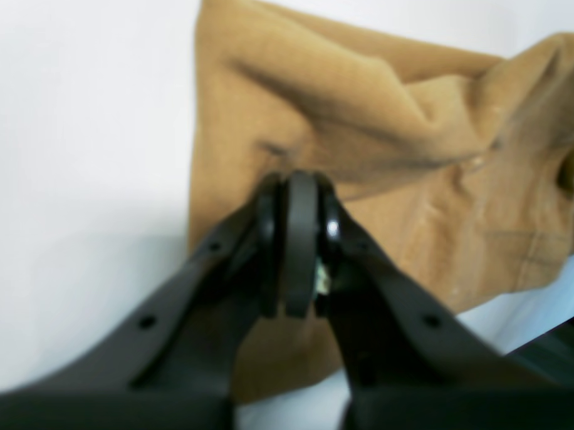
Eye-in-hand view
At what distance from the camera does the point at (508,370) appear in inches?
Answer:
2.1 inches
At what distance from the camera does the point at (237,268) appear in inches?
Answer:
3.4 inches
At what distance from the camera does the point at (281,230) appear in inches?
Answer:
3.7 inches
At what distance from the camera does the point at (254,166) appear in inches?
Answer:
4.8 inches
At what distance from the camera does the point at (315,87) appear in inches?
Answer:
4.4 inches
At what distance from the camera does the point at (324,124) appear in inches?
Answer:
4.9 inches
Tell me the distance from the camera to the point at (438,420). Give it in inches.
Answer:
1.6 inches
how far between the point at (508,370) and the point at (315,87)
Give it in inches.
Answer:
3.7 inches
